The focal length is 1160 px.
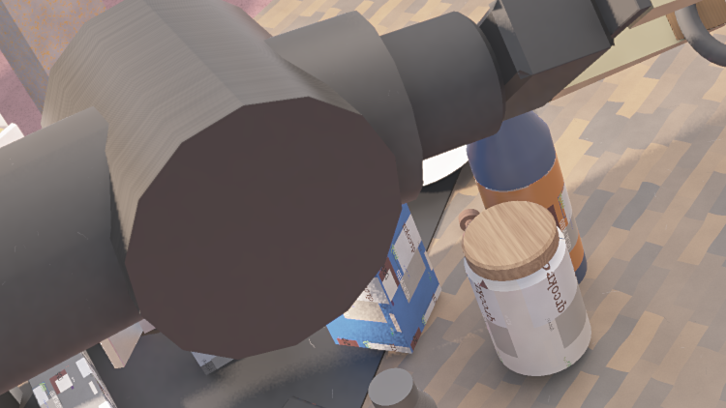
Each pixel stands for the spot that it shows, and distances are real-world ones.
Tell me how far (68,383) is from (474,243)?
0.36m

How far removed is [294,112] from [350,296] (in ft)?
0.27

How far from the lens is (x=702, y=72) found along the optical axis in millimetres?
1029

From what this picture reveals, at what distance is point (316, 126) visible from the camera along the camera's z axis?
0.39 meters

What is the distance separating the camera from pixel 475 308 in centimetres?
90.7

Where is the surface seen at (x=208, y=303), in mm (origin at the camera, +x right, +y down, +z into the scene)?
(-53, 34, 401)

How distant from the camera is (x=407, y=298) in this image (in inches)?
34.56

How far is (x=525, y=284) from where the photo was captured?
77.1cm

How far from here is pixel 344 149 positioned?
0.40 metres

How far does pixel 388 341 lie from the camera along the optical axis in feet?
2.92

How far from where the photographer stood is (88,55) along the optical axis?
1.433 ft

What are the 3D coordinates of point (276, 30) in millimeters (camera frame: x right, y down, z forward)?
(-99, -199, 1328)

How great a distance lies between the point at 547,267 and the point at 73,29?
1.72 m

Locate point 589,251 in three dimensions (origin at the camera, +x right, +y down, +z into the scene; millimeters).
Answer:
(180, 38, 912)

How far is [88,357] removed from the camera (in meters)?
1.00
